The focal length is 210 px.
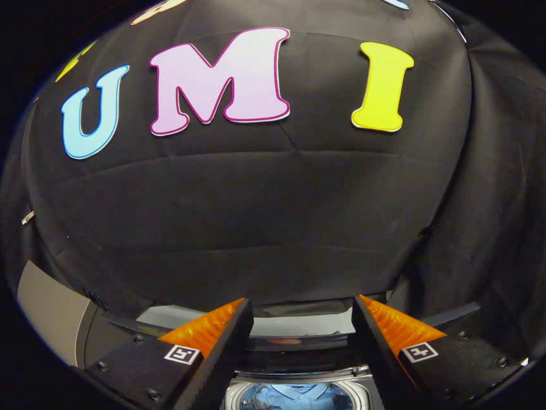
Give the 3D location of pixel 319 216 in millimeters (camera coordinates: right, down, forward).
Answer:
(143, 41, 619)

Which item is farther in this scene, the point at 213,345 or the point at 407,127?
the point at 407,127

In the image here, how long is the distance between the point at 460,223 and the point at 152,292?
4.762ft

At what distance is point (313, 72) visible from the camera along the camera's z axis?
39.2 centimetres

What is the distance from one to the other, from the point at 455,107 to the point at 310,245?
758 millimetres

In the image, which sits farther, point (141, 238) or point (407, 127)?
point (141, 238)

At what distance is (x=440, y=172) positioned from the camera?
514 mm

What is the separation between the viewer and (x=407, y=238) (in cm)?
66.3

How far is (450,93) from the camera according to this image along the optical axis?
356mm

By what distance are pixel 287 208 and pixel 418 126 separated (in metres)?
0.493

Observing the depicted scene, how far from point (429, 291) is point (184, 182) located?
1.044 meters

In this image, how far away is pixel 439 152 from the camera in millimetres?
477

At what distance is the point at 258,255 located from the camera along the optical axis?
2.303ft

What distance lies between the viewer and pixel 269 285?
795 millimetres

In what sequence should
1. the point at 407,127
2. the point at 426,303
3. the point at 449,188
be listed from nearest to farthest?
1. the point at 407,127
2. the point at 449,188
3. the point at 426,303

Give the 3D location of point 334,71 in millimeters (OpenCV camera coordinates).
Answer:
(132, -384, 387)

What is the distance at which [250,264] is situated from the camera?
28.61 inches

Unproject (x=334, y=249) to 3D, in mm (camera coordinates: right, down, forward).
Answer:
(215, 180, 689)

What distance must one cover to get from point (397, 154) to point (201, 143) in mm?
546

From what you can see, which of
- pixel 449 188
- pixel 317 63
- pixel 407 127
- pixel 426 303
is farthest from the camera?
pixel 426 303

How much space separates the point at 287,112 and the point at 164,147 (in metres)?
0.348

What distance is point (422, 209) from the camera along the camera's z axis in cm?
59.3

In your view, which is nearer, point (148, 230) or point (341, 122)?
point (341, 122)
